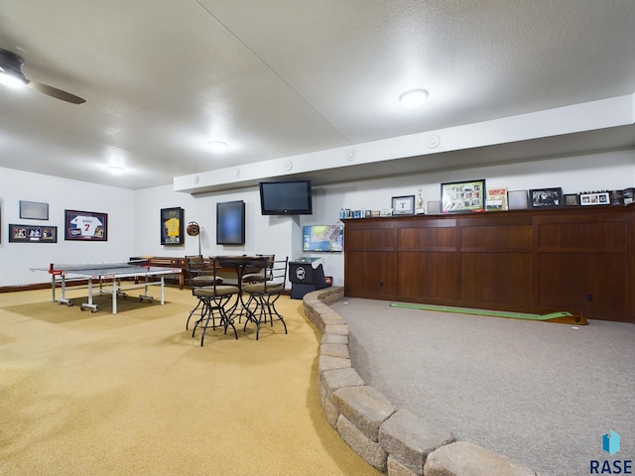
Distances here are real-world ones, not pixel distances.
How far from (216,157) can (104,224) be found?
5118mm

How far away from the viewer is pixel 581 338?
297 centimetres

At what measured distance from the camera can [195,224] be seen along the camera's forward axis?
736 cm

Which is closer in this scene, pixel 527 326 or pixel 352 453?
pixel 352 453

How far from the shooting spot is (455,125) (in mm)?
3961

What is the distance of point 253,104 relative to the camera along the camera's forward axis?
342cm

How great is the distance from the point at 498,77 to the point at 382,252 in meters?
3.05

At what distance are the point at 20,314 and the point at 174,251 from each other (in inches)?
153

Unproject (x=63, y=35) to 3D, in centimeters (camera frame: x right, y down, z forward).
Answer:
(-208, -166, 226)

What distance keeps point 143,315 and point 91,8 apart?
3.71 meters

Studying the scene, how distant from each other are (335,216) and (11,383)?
16.3 ft

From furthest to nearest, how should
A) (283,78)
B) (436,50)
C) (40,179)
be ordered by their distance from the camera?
1. (40,179)
2. (283,78)
3. (436,50)

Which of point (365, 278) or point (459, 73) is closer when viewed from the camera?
point (459, 73)

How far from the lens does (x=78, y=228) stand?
7531 mm

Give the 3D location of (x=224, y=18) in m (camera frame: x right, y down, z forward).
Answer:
(-0.71, -1.67, 2.10)

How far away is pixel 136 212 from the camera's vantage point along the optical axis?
29.0ft

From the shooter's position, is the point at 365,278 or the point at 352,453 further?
the point at 365,278

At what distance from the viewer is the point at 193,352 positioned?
2693 millimetres

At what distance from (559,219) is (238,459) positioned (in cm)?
479

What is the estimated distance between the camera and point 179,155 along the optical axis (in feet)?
17.6

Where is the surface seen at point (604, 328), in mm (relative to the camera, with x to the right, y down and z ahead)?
(3456, 1092, 3326)

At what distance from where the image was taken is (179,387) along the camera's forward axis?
203 centimetres

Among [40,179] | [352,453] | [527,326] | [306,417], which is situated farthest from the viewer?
[40,179]
